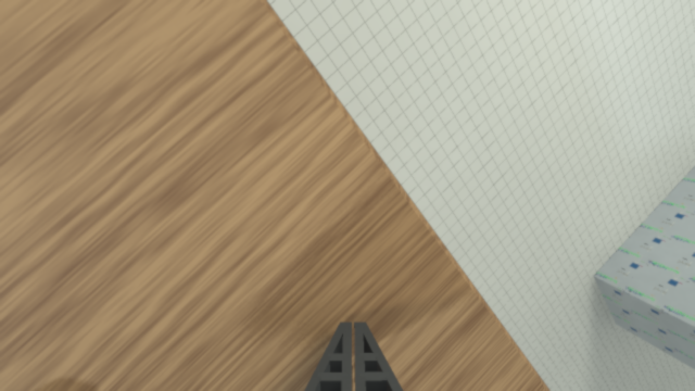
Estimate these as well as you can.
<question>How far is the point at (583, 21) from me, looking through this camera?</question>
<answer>Approximately 47.5 in.</answer>
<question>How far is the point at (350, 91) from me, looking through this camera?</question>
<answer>Approximately 38.3 in.</answer>
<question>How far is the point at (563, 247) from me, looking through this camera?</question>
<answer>Approximately 58.0 in.</answer>
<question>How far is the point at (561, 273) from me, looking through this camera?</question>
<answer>Approximately 59.6 in.</answer>
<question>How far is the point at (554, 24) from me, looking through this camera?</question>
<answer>Approximately 45.9 in.</answer>
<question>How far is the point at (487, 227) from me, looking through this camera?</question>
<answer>Approximately 50.7 in.</answer>
